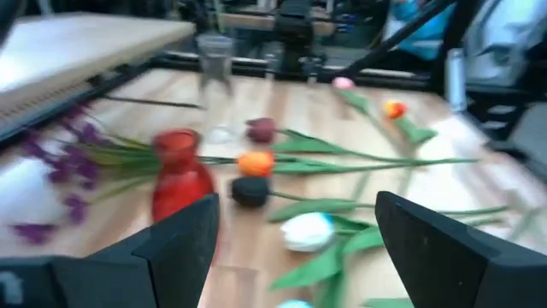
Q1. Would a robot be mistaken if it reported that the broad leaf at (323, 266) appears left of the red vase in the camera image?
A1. yes

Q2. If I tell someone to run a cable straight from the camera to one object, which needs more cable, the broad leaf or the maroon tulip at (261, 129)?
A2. the maroon tulip

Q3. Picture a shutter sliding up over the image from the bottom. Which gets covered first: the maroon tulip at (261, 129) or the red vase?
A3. the red vase

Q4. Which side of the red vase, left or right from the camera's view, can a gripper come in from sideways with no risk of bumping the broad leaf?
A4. left

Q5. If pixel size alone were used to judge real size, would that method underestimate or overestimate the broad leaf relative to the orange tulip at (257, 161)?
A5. overestimate

